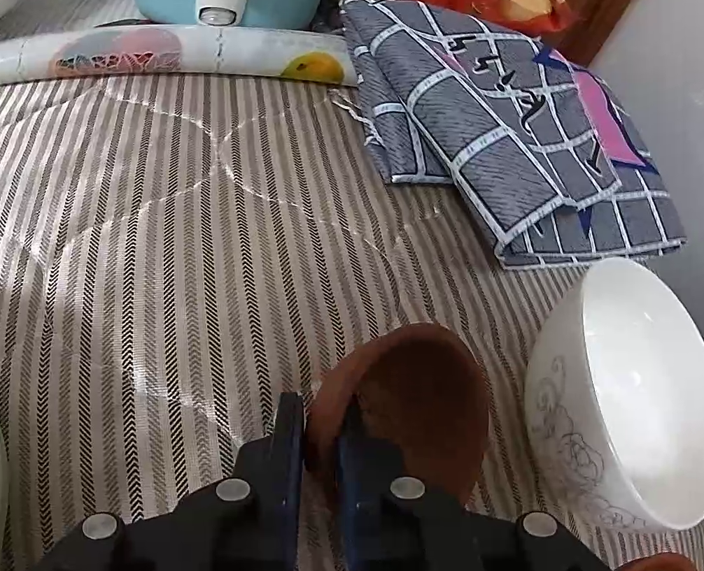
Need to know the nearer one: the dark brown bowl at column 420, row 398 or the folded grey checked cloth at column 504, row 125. The dark brown bowl is closer.
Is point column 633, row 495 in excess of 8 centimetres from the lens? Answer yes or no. Yes
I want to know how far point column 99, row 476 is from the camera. It's roughly 11.0 centimetres from the lens.
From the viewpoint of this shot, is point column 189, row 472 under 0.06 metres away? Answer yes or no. No
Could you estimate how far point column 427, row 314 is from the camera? 19.1 centimetres from the camera.
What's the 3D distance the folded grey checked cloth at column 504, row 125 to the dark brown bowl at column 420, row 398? It comes to 13.8 centimetres.
